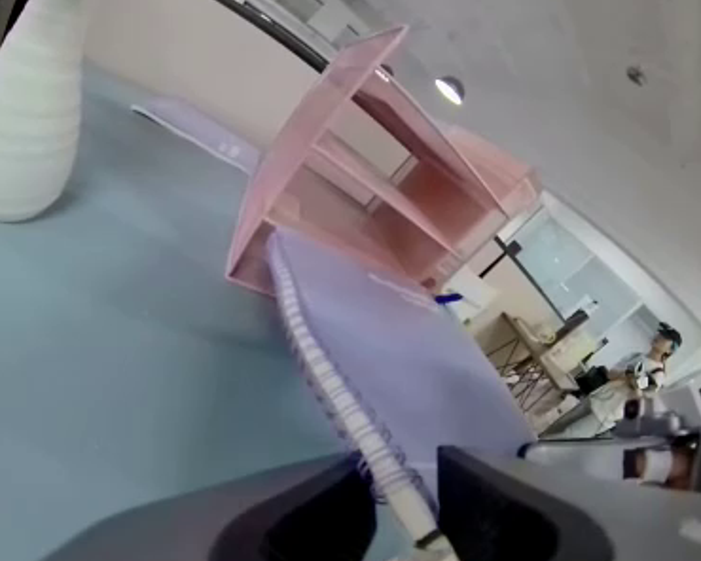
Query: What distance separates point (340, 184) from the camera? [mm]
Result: 589 mm.
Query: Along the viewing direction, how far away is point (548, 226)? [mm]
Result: 4598 mm.
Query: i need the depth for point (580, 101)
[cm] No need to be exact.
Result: 293 cm.
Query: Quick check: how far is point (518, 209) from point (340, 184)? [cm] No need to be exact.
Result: 35 cm.
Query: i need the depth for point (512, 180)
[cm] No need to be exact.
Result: 36 cm.
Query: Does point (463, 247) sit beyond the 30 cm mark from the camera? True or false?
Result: True.
